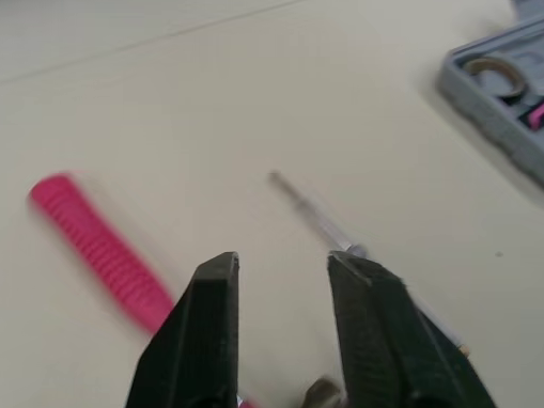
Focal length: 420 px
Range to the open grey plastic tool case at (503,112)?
0.273 metres

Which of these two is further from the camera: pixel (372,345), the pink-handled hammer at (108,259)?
the pink-handled hammer at (108,259)

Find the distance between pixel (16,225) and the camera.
0.216 metres

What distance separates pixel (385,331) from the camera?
0.066 metres

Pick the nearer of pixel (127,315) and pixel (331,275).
pixel (331,275)

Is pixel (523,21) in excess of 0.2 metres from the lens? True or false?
true

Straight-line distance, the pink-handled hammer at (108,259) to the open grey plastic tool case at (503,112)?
0.251 metres

